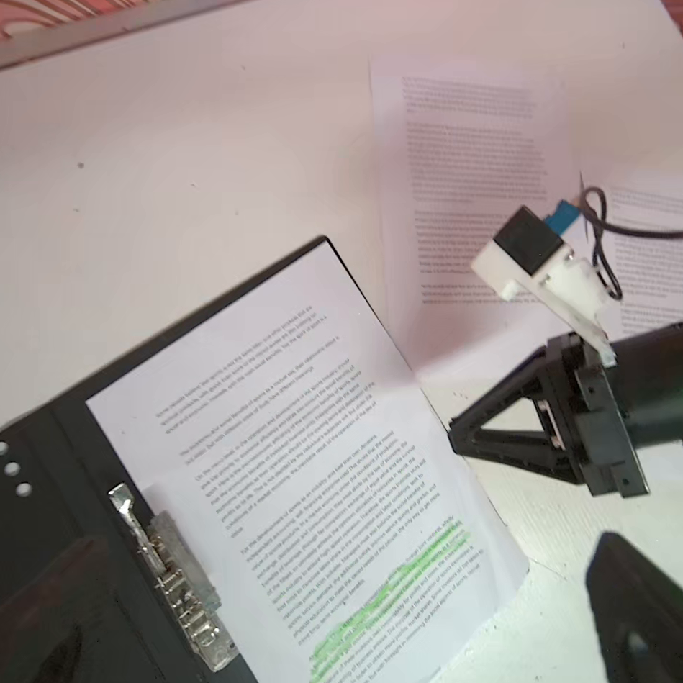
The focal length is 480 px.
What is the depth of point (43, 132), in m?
0.37
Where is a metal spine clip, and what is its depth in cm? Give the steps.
Location: (181, 581)
Opposite edges: (125, 484), (228, 662)
Size in pixels = sqrt((228 - 125)^2 + (662 - 484)^2) = 206 px
Real size ≈ 13.0 cm
Depth = focal length * real size / size in pixels = 480 * 13.0 / 206 = 30.3 cm
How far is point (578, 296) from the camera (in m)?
0.27
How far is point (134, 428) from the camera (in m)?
0.34
